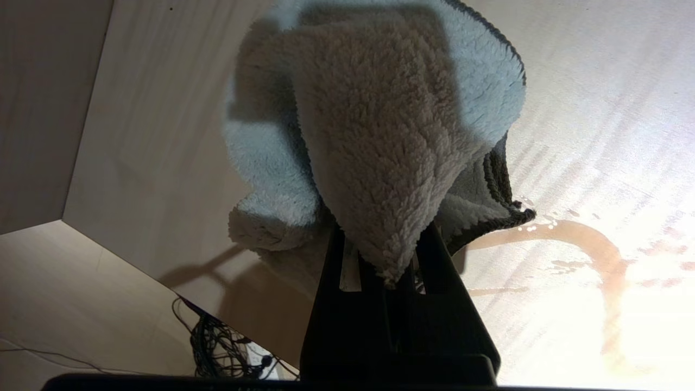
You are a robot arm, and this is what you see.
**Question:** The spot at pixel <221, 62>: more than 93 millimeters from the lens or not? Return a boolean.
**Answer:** True

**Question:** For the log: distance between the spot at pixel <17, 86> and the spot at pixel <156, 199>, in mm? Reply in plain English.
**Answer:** The estimated distance from the spot at pixel <156, 199> to the spot at pixel <17, 86> is 91 millimeters.

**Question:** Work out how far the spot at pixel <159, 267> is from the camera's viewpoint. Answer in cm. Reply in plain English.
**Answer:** The spot at pixel <159, 267> sits 24.6 centimeters from the camera.

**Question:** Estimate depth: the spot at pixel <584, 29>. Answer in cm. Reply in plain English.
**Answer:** Measured from the camera, the spot at pixel <584, 29> is 16.1 centimeters away.

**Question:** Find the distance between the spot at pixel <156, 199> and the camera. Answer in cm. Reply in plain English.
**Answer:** Along the camera's viewing axis, the spot at pixel <156, 199> is 23.3 centimeters out.

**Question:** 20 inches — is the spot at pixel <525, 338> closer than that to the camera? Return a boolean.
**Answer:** True

